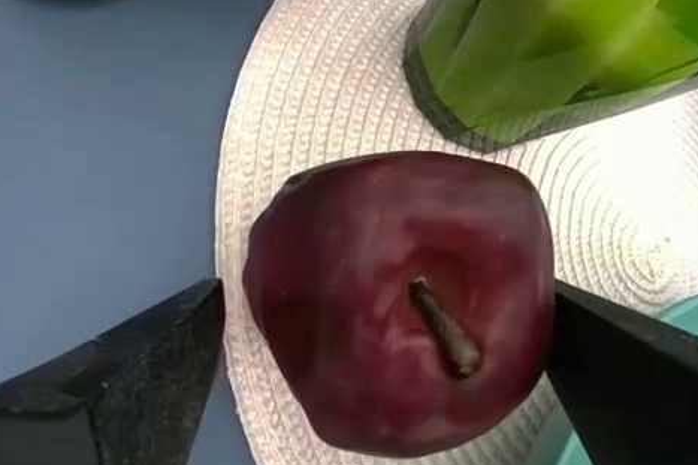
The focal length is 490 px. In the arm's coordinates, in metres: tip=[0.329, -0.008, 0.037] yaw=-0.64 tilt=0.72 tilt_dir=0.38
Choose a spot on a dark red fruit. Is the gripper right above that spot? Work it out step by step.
Dark red fruit: at (392, 299)
Where the gripper would land: (374, 306)
Offset right in the image ~ -0.012 m (measured in the arm's xy plane; from this camera angle, the point appears right of the landing spot)
Offset up in the image ~ -0.001 m
Image right, in the arm's axes = (cos(yaw), sin(yaw)) = (cos(-0.64), sin(-0.64)) = (0.802, -0.597)
Image up, in the arm's axes = (-sin(yaw), cos(yaw)) = (0.597, 0.802)
Move = offset right * image right + offset up * image up = -0.012 * (0.802, -0.597) + (-0.001) * (0.597, 0.802) = (-0.010, 0.006) m
New position = tip + move = (0.329, -0.008) + (-0.010, 0.006) = (0.319, -0.002) m
Distance to move = sqrt((-0.010)**2 + 0.006**2) = 0.012 m
Lined up (within 0.02 m)? 0.012 < 0.02, so yes
